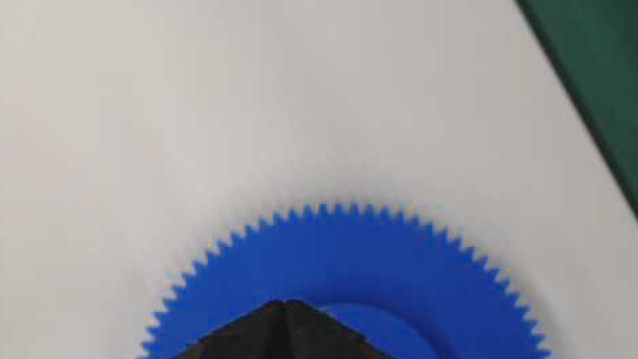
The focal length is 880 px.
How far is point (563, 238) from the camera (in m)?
0.291
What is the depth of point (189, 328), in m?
0.270
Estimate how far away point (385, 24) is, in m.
0.311
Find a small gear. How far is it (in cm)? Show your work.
Location: (429, 284)
Edges: (191, 272), (540, 346)
Size in the image = √((540 - 191)² + (346 - 272)²) = 357 px
Actual size ≈ 11.0 cm
Depth = focal length × actual size / size in the image = 880 × 11.0 / 357 = 27.1 cm
